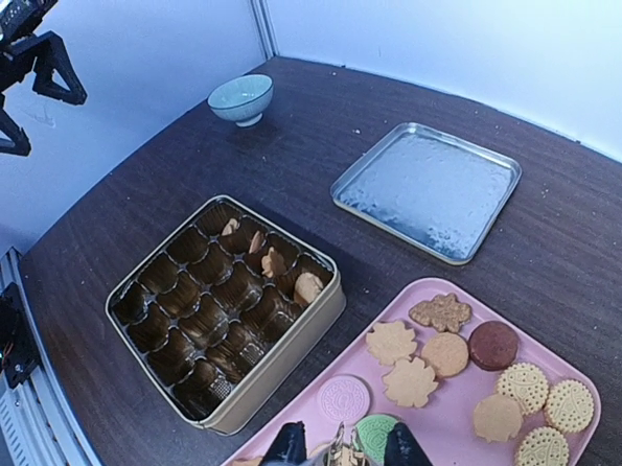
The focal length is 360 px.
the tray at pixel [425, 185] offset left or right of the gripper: 10 cm right
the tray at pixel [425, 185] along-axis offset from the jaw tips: 35 cm
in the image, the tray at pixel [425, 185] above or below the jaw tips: above
